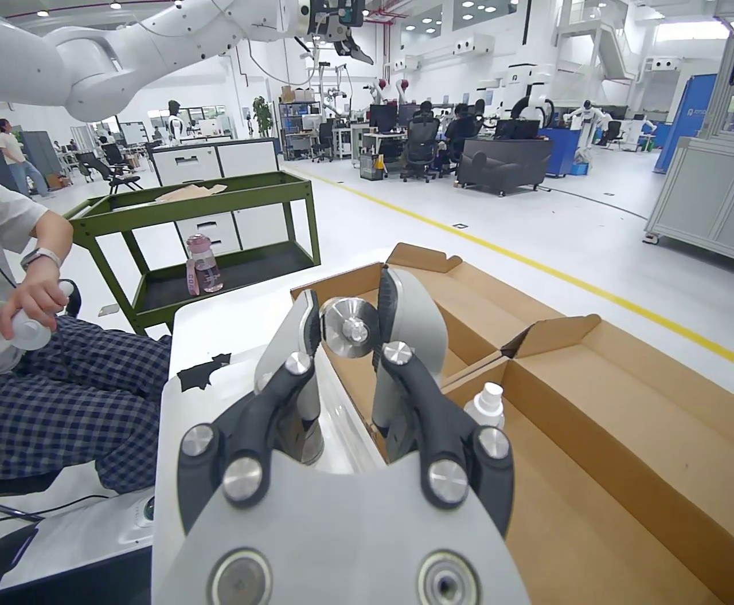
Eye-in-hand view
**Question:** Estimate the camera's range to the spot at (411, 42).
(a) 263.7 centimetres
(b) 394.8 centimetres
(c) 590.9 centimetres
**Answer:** c

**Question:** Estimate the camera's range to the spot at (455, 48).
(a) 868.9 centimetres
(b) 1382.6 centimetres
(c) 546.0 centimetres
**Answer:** c

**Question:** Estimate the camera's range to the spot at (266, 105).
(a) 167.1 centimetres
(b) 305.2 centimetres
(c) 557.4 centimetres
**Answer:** c

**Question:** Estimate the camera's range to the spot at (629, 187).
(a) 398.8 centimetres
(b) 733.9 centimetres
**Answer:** a

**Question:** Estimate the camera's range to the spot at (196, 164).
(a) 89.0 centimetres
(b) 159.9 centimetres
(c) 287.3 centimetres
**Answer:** b

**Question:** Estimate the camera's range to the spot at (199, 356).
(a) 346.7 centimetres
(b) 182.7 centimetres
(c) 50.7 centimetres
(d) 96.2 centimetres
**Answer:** c

